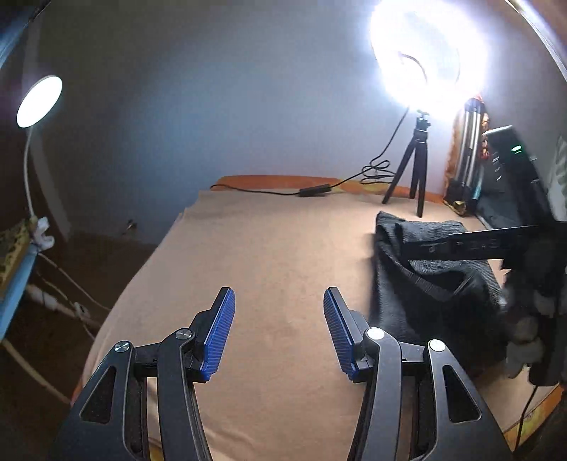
<question>Based on this photo, what's the distance between pixel (x=353, y=329) and pixel (x=336, y=300)? Use cm.</question>
<answer>~2.2 cm</answer>
<question>Tell me how far into the scene pixel (x=336, y=300) sits, measured from the camera. Use cm.</question>
<answer>~9.8 cm</answer>
<question>From pixel (x=248, y=333), how far is pixel (x=316, y=401)? Use cm.</question>
<answer>~10.5 cm</answer>
<question>How far away does pixel (x=248, y=333) sit from the point where this was shot? Use cm.</question>
<answer>~22.1 cm</answer>
<question>Which sits closer to the camera, pixel (x=417, y=248) or pixel (x=326, y=156), in this frame?</question>
<answer>pixel (x=417, y=248)</answer>
<question>Would you say pixel (x=316, y=401) sits under 40 cm away from the camera?</question>
<answer>yes</answer>
<question>What's the spatial distance between pixel (x=326, y=156) and pixel (x=275, y=92)? Use cm.</question>
<answer>~18.1 cm</answer>
